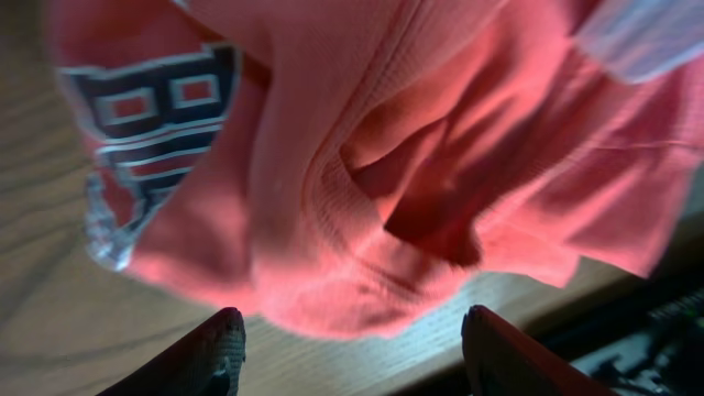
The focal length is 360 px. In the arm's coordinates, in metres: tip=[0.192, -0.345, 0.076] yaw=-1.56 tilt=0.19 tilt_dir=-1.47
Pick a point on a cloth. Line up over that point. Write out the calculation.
Cloth: at (355, 150)
Where the gripper would land: (335, 263)
Gap right in the picture: about 0.008 m
Gap up in the picture: about 0.035 m
Picture right, in the arm's axes = (cos(yaw), sin(yaw)) = (cos(-1.56), sin(-1.56)) = (0.011, -1.000)
Picture up, in the arm's axes = (-sin(yaw), cos(yaw)) = (1.000, 0.011)
Move = gap right * picture right + gap up * picture up = 0.008 * (0.011, -1.000) + 0.035 * (1.000, 0.011) = (0.035, -0.008) m
New position = tip + move = (0.192, -0.345) + (0.035, -0.008) = (0.227, -0.353) m
Distance to move = sqrt(0.035^2 + (-0.008)^2) = 0.036 m
Already lined up (within 0.02 m)? 0.036 >= 0.02, so no
